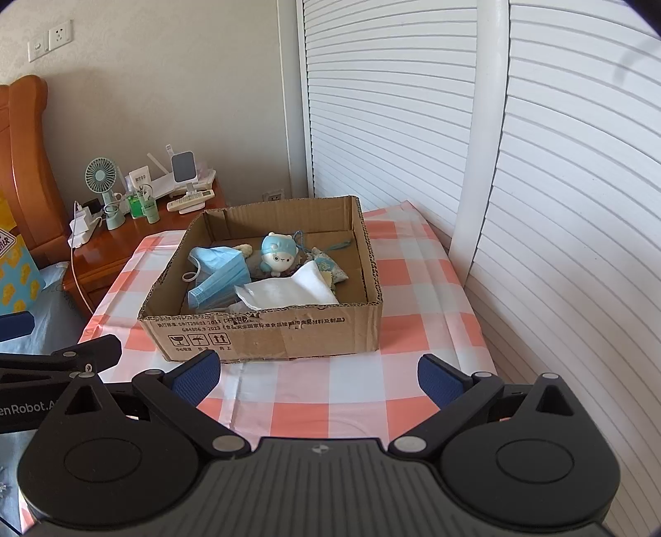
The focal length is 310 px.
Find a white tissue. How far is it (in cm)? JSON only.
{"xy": [304, 288], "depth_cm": 37.1}
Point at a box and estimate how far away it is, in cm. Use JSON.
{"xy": [347, 327], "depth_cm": 29.6}
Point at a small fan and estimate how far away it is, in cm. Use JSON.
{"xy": [102, 172], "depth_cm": 66.1}
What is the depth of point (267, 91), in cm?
89.3
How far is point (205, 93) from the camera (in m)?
0.815
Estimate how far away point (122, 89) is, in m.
0.679
